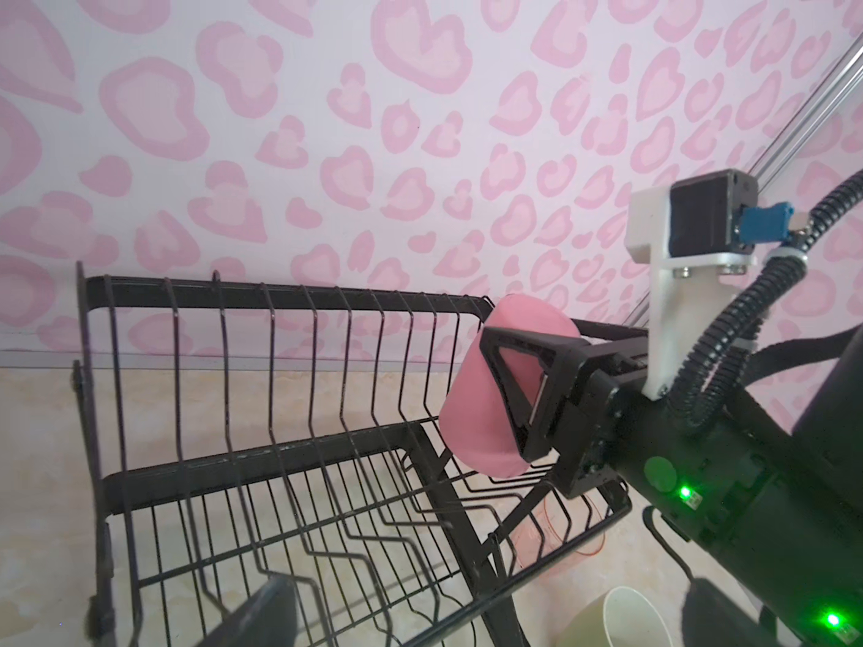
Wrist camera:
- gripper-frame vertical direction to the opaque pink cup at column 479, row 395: down
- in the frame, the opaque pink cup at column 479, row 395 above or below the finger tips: above
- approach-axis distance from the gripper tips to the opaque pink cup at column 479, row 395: 17.1 cm
